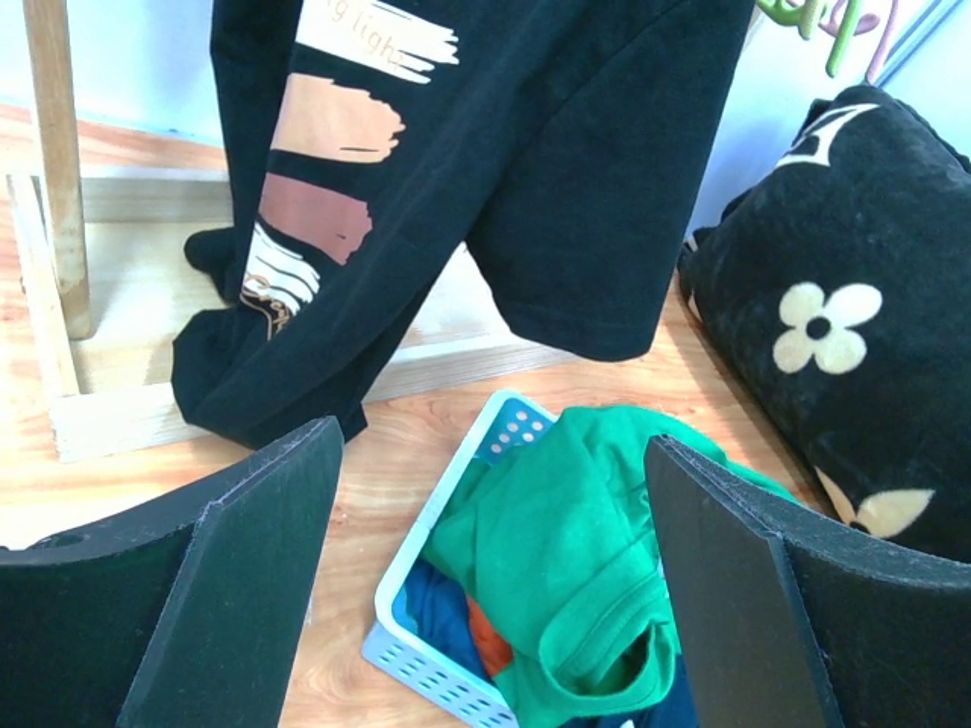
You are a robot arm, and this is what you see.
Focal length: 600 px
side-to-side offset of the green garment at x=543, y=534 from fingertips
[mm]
25 mm right
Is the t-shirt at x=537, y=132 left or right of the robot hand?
right
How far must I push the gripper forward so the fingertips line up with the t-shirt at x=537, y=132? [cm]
around 16.9 cm
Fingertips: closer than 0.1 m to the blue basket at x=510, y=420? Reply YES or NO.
NO
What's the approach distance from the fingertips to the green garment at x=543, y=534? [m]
around 0.050 m
